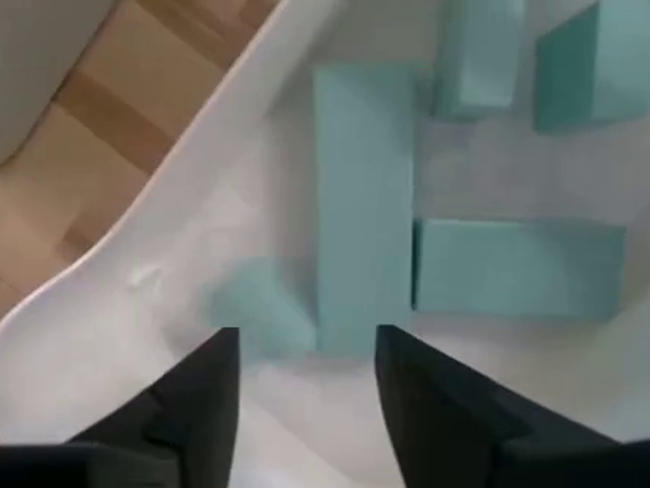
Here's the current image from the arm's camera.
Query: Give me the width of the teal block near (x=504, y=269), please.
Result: 2.9 centimeters
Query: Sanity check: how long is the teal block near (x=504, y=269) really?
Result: 6.3 centimeters
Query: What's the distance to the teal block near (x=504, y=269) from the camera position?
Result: 14.7 centimeters
